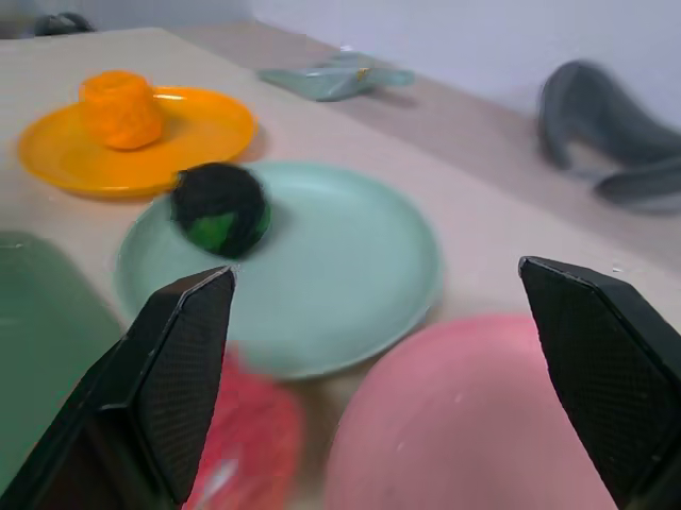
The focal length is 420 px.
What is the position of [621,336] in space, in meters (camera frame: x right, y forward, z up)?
(0.046, 0.066, -0.013)

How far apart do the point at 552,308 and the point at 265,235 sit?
226mm

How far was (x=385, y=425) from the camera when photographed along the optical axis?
184mm

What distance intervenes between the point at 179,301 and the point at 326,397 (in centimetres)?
14.3

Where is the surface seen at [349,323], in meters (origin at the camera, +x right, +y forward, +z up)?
(0.008, 0.230, -0.038)

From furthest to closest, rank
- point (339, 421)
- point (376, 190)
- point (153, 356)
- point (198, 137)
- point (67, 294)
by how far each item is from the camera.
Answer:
point (198, 137) > point (376, 190) > point (67, 294) > point (339, 421) > point (153, 356)

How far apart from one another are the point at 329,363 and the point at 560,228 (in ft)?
0.763

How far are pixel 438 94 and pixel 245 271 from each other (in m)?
0.408

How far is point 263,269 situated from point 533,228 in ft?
0.694

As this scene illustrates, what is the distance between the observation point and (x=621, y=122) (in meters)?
0.407

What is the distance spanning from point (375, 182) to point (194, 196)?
13.4 cm

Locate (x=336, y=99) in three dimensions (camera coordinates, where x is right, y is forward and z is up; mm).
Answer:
(2, 510, 187)

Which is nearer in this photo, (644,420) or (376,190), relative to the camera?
(644,420)

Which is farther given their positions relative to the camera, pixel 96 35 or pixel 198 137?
pixel 96 35

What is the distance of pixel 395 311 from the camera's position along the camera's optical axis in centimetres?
23.2

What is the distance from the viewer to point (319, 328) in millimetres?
227

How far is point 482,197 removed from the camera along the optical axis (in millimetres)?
359

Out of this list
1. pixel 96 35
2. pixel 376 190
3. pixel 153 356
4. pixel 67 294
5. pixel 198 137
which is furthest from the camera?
pixel 96 35

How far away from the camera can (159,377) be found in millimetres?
62

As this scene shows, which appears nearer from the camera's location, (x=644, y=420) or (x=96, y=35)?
(x=644, y=420)

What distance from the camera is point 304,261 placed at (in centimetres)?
27.5

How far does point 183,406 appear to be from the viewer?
0.069 meters

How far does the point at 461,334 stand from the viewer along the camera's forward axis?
221 millimetres
